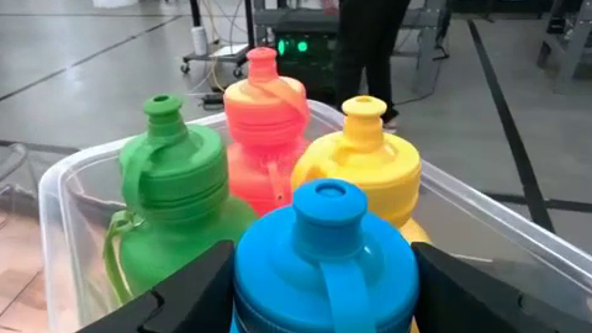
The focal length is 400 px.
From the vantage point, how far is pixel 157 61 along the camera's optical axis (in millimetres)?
3852

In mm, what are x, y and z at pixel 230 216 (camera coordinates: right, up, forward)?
(-31, -23, 186)

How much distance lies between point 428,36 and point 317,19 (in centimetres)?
75.6

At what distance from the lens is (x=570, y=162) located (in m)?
2.140

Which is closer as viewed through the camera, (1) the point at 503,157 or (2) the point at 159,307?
(2) the point at 159,307

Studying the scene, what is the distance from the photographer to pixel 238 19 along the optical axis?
3.697 metres

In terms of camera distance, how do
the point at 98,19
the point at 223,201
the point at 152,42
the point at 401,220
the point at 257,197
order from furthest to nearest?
the point at 98,19
the point at 152,42
the point at 257,197
the point at 223,201
the point at 401,220

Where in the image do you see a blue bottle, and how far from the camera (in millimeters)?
[327, 287], 81 millimeters

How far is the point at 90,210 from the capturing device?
224 millimetres

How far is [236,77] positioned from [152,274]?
3.331 m

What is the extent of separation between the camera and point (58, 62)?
155.44 inches

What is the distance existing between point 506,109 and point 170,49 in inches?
123.54

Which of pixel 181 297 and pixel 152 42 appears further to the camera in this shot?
pixel 152 42

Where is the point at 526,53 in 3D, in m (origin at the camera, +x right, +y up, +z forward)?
(2.051, 1.004, 3.689)

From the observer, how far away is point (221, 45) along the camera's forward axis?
3.650m

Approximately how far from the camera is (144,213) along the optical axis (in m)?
0.172

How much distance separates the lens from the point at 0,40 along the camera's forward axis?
186.61 inches
